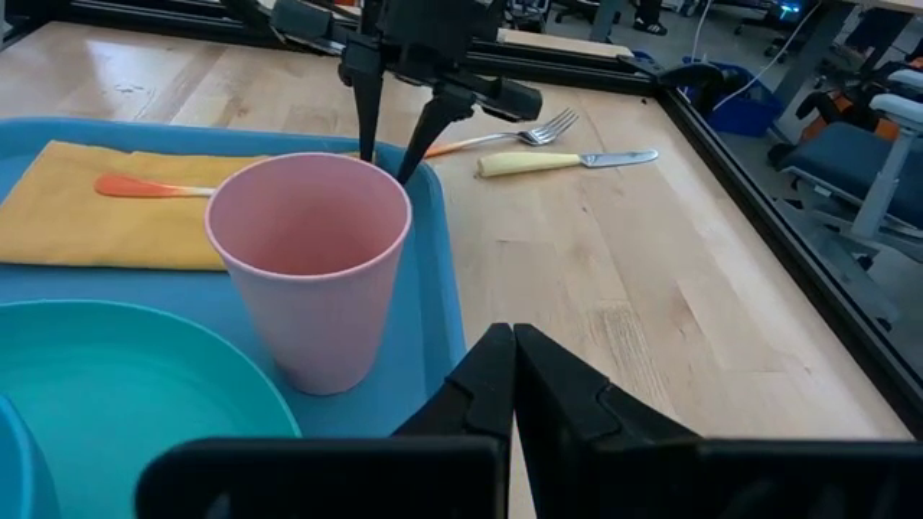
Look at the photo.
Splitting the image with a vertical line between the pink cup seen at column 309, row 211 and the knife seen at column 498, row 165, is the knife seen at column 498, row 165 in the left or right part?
Right.
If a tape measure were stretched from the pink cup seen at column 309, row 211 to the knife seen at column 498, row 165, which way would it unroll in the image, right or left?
Right.
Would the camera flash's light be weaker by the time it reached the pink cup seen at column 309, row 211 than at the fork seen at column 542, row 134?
No.
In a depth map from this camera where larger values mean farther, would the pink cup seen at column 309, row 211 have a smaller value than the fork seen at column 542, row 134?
Yes.
